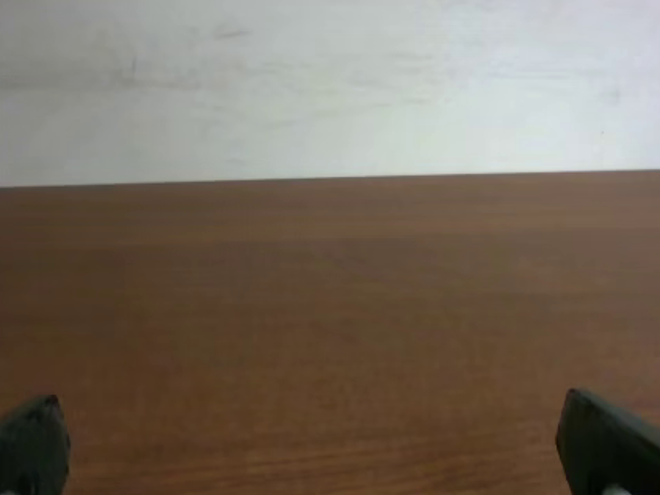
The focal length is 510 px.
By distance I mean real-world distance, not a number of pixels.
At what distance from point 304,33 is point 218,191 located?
0.204m

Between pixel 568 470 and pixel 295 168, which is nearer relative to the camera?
pixel 568 470

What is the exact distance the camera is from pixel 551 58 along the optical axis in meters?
0.588

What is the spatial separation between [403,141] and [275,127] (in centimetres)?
15.7

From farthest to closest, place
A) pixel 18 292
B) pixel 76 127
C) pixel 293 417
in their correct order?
pixel 76 127, pixel 18 292, pixel 293 417

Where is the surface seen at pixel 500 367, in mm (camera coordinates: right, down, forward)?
(117, 82, 353)

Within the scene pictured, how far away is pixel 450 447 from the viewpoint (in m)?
0.295

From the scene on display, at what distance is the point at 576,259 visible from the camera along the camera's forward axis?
0.476 m

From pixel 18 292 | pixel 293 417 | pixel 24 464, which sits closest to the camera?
pixel 24 464

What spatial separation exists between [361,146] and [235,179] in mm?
160

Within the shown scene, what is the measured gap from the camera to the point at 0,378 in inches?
13.06

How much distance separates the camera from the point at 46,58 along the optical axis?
540mm

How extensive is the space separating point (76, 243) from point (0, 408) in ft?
0.691

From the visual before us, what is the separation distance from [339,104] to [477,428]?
40.6 centimetres

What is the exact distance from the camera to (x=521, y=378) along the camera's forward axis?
13.55 inches

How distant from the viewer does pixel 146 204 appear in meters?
0.567

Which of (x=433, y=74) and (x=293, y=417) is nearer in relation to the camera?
(x=293, y=417)

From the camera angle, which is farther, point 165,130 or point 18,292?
point 165,130

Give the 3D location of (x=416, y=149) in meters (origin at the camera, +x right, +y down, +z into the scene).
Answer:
(0.106, -0.121, 0.630)

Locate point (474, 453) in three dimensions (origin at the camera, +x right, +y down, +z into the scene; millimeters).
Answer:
(82, 117, 291)

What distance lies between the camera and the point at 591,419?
0.086 m

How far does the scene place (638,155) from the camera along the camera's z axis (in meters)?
0.660

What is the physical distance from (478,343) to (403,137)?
32.2 centimetres
